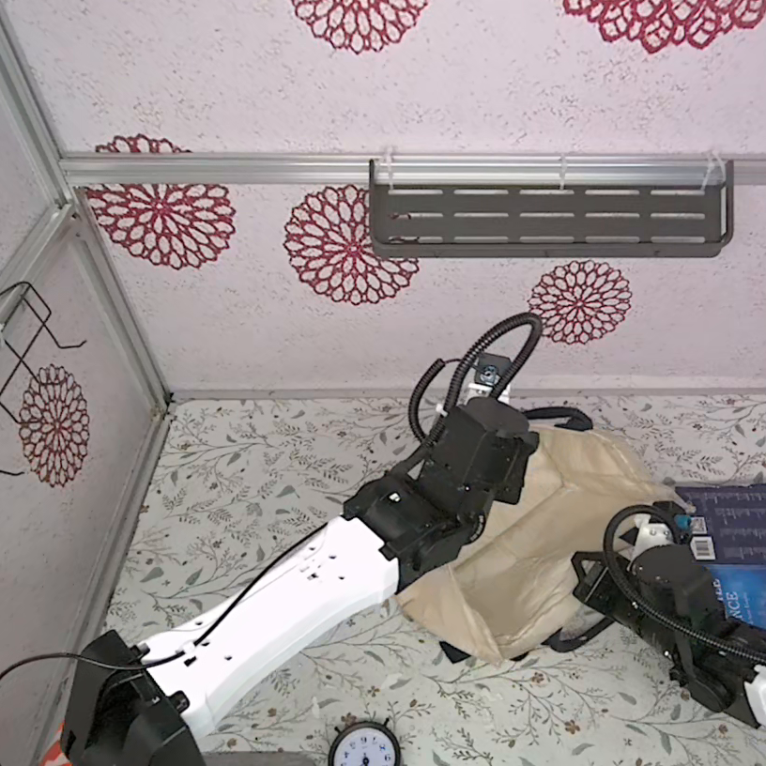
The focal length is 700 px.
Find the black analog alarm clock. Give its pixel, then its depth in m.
(364, 757), 0.815 m
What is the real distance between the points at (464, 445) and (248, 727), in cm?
53.8
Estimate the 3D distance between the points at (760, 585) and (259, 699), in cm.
66.9
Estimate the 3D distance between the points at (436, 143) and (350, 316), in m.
0.32
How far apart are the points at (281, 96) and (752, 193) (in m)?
0.66
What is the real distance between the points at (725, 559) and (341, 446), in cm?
62.1
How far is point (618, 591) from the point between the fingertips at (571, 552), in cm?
19.5
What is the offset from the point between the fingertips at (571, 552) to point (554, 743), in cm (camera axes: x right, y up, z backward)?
-2.0, -23.6, -0.4
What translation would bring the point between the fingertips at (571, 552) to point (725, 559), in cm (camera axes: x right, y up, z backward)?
22.5, -2.3, -9.7
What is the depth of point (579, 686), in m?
0.90
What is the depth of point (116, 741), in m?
0.47
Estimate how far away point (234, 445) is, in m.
1.17
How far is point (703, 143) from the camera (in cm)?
93.9
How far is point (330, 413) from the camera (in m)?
1.22
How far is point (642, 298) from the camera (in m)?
1.15
